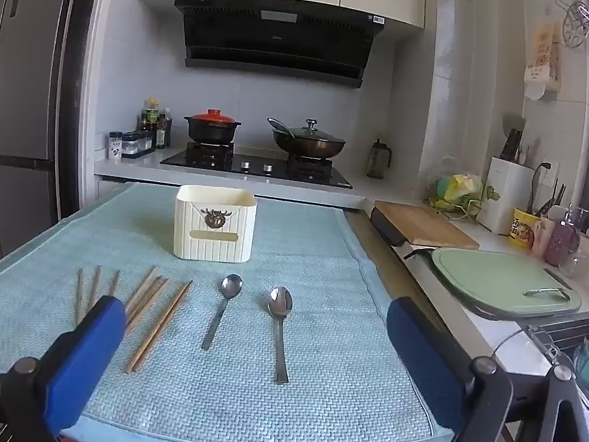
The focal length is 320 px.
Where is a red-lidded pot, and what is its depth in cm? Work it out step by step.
Location: (212, 126)
Endpoints: (189, 127), (235, 127)
Apparent size = 235 - 189 = 46 px
Actual size ≈ 20.1 cm
Distance from the camera = focal length * actual size / apparent size = 320 * 20.1 / 46 = 139.8 cm
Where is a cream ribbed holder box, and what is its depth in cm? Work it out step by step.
Location: (212, 217)
Endpoints: (174, 220), (253, 227)
Apparent size = sqrt((253 - 174)^2 + (227 - 220)^2) = 79 px
Actual size ≈ 15.6 cm
Distance from the camera = focal length * actual size / apparent size = 320 * 15.6 / 79 = 63.2 cm
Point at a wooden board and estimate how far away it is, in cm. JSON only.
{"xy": [421, 227], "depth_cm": 75.0}
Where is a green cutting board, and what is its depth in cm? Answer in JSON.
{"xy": [493, 280], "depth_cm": 48.6}
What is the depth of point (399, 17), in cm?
105.4
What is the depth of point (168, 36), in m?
1.49
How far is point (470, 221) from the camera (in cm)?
92.8
